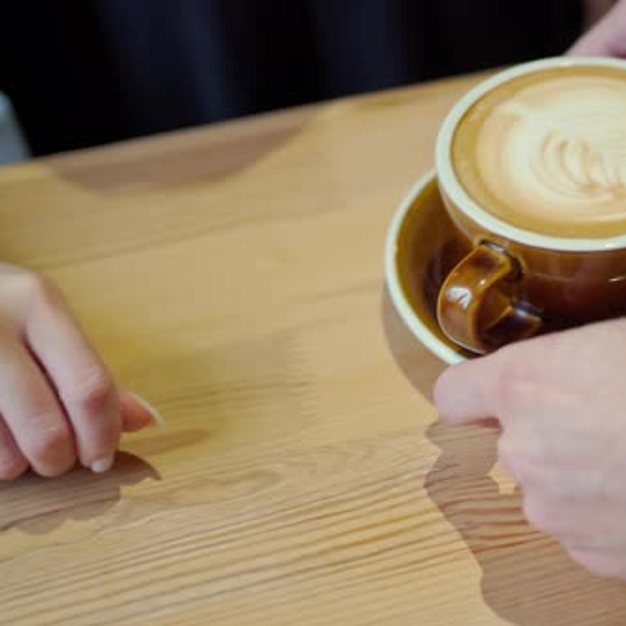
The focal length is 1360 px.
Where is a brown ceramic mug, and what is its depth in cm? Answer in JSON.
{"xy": [577, 196], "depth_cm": 46.7}
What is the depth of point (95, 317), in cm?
51.3
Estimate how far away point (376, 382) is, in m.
0.493
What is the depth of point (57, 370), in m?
0.450
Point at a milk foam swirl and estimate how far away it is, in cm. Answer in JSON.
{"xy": [589, 150], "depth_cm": 48.2}
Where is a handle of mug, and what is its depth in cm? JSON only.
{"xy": [484, 302], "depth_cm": 45.8}
